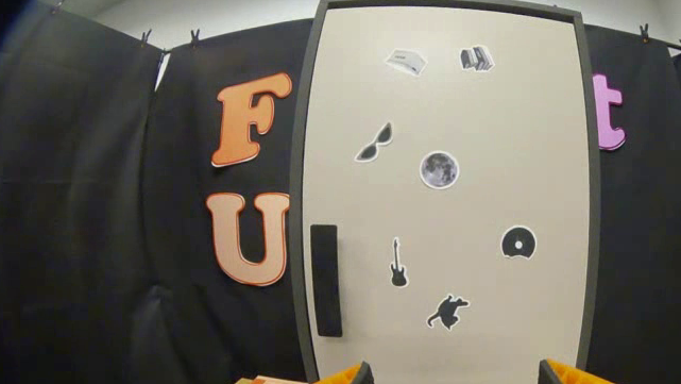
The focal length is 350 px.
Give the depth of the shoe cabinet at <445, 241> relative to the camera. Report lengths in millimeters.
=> 370 millimeters
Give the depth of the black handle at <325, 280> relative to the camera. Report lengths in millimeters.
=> 374 millimeters
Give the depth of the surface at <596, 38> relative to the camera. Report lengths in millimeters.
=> 804 millimeters
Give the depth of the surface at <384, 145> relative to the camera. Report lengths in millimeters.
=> 397 millimeters
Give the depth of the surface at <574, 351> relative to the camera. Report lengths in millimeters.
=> 318 millimeters
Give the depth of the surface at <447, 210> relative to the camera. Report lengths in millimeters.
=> 373 millimeters
